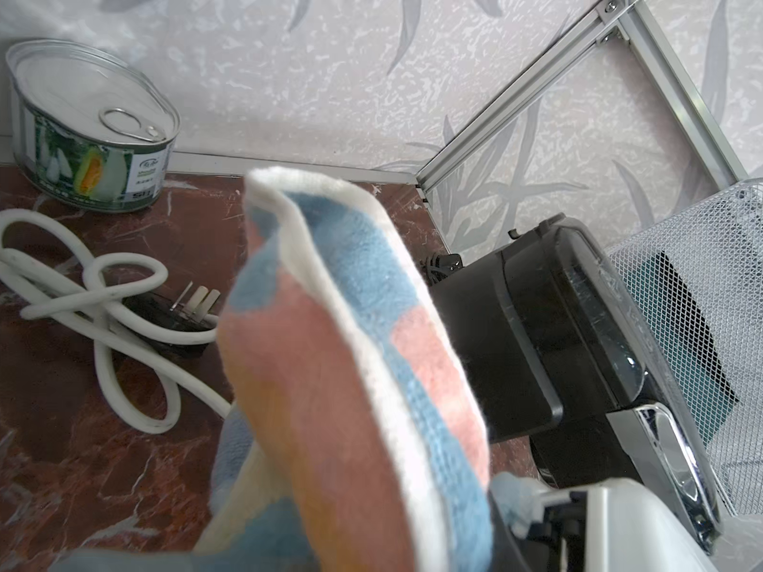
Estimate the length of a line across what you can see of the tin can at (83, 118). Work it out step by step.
Real span ≈ 9.5 cm
Endpoints: (58, 200), (105, 52)
Apparent span = sqrt((105 - 58)^2 + (200 - 52)^2) = 155 px
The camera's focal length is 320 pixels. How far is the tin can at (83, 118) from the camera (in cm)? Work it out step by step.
Distance = focal length * real span / apparent span = 320 * 9.5 / 155 = 19.6 cm
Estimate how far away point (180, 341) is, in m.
0.186
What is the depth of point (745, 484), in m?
0.445
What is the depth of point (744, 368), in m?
0.435
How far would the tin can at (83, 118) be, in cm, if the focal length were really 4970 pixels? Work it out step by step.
Distance = focal length * real span / apparent span = 4970 * 9.5 / 155 = 304.6 cm
